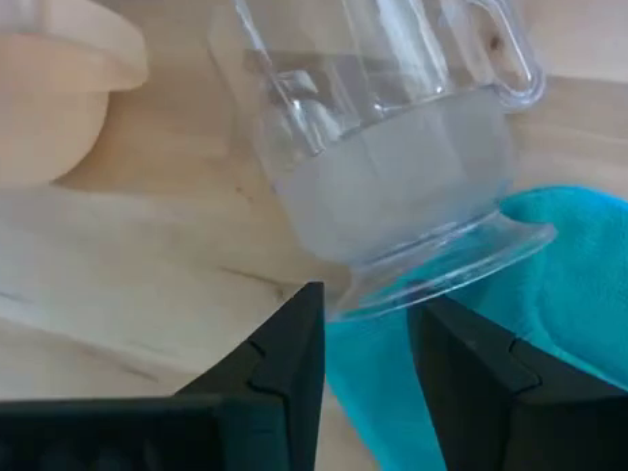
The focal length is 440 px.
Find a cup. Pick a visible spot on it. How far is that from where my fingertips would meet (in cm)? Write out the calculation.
Where the fingertips would meet: at (378, 301), depth ≈ 10.9 cm
Cup: at (383, 100), depth ≈ 14.9 cm
Ahead = object depth - fingertip depth = 14.9 - 10.9 = 4.0 cm
Right of the fingertips ≈ 0.6 cm
Down from the fingertips ≈ -6.1 cm
Total distance = √(ahead² + right² + down²) = √(4.0² + 0.6² + (-6.1)²) = 7.3 cm
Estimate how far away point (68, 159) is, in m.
0.17
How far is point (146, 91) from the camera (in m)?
0.18
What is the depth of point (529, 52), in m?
0.15
